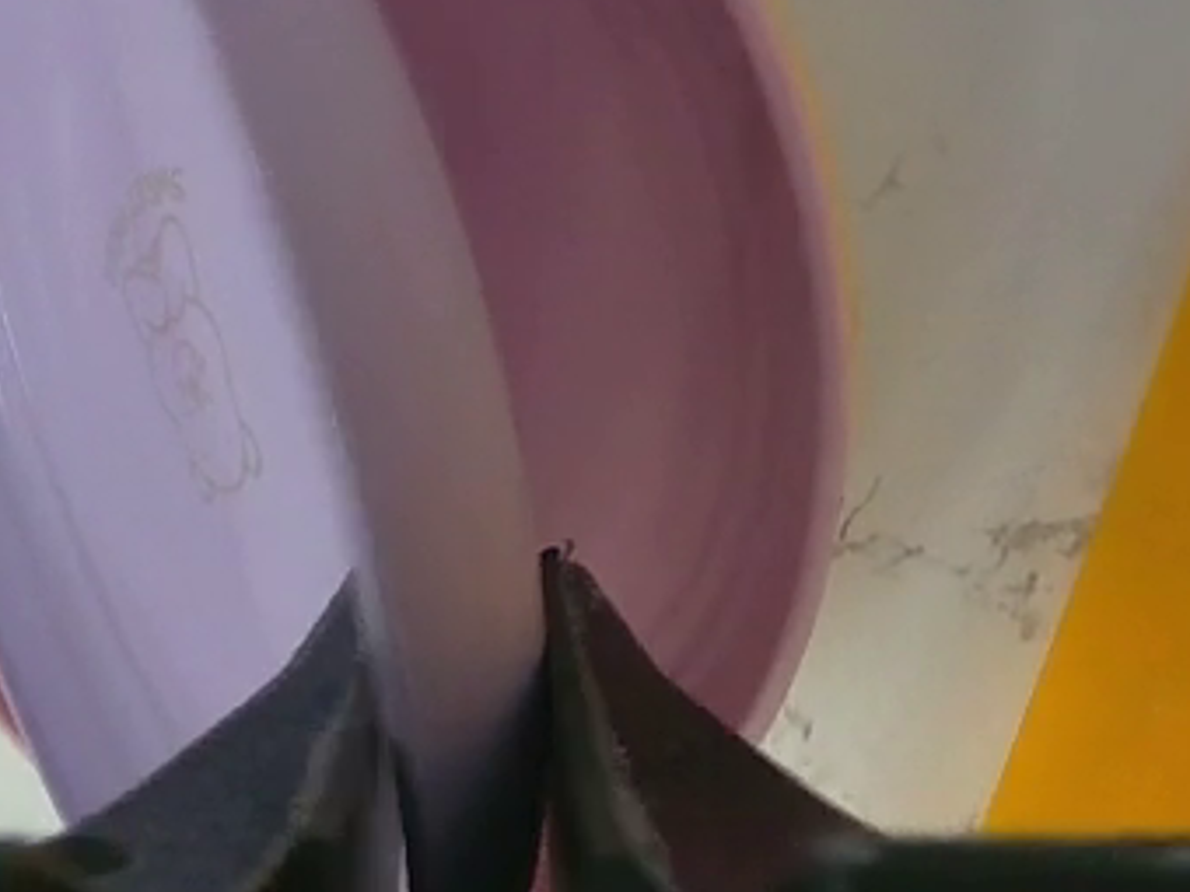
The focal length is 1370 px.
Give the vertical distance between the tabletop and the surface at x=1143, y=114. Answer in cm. 0
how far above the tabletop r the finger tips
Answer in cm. 7
